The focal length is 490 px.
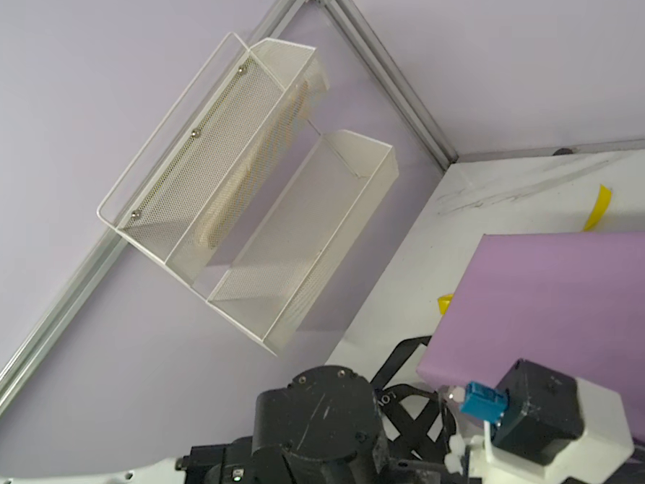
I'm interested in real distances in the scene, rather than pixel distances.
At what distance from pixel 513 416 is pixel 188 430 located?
0.65 m

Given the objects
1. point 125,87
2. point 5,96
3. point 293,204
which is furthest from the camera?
point 293,204

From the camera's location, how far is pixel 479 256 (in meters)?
0.55

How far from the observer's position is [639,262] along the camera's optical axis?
0.43 meters

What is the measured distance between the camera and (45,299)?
629 mm

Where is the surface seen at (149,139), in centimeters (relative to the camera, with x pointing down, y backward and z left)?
(-13.4, -68.9, 24.9)

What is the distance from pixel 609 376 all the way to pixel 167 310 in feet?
1.84

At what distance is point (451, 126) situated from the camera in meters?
0.93

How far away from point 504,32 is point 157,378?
2.195ft

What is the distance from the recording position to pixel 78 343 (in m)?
0.65

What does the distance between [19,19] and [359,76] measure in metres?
0.52

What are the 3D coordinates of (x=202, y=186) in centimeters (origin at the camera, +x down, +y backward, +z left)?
(-7.4, -71.6, 18.1)

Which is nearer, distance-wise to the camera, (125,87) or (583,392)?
(583,392)

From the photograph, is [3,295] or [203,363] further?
[203,363]

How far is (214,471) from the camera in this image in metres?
0.30

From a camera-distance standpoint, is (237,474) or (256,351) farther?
(256,351)

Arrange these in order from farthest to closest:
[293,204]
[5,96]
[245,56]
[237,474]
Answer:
[293,204]
[245,56]
[5,96]
[237,474]

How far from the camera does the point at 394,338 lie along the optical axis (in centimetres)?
75.8

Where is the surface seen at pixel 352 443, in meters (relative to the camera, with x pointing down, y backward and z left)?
(0.093, -0.234, -0.014)

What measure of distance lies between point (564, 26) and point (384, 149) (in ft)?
0.81

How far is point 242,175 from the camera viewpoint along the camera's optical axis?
0.62 meters

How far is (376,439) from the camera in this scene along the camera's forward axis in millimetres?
237

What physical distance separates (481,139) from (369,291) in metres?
0.31
